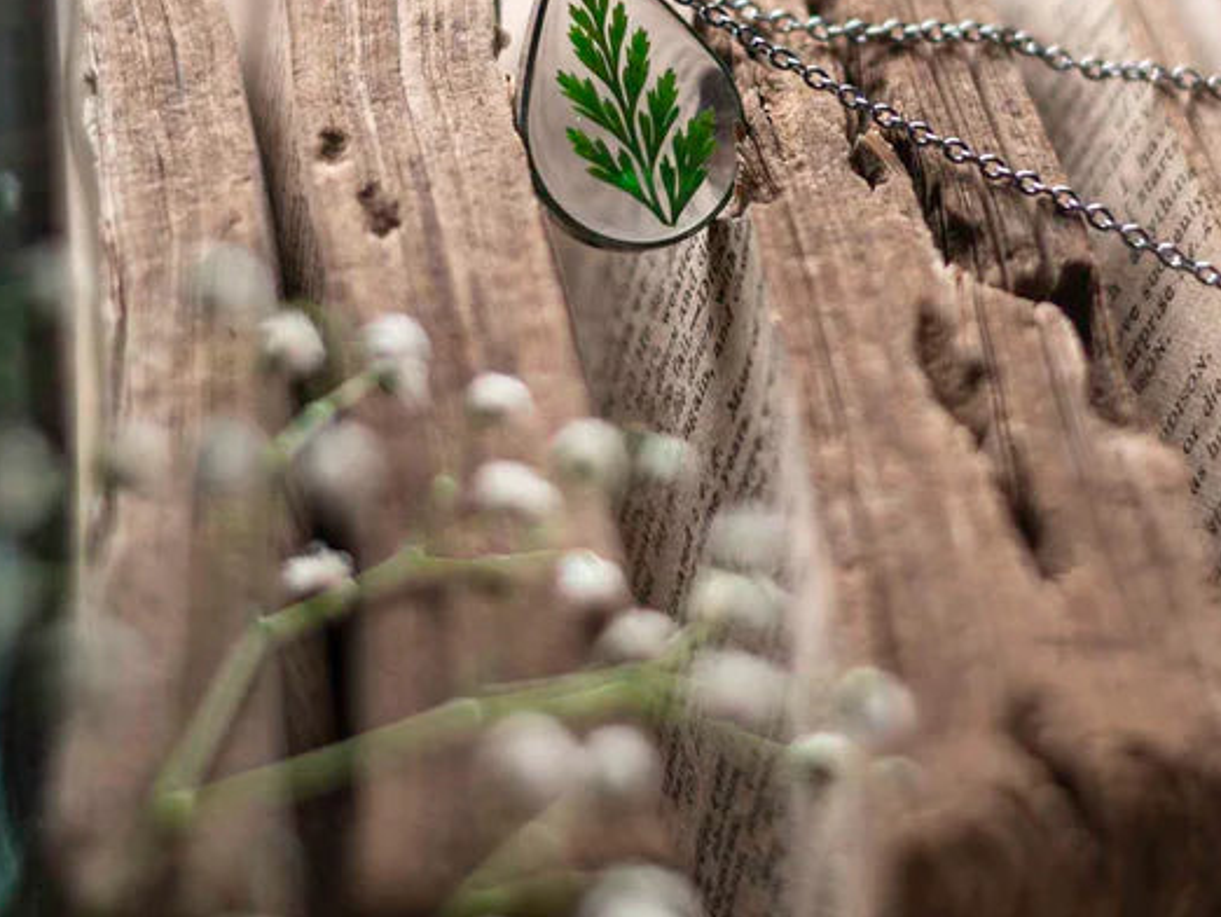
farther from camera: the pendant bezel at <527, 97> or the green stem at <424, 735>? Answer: That's the pendant bezel.
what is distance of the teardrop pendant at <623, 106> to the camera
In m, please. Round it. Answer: It's 0.25 meters away.
